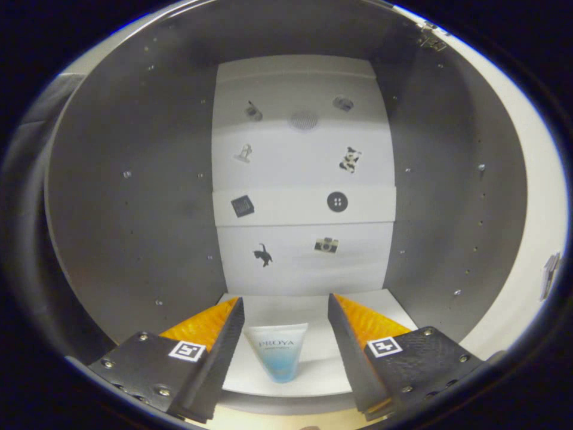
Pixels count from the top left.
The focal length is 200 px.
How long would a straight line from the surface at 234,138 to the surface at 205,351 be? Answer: 36.7 centimeters
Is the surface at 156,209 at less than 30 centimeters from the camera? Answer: yes
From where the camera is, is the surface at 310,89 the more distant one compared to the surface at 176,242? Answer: yes
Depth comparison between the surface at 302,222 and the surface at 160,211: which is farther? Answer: the surface at 302,222
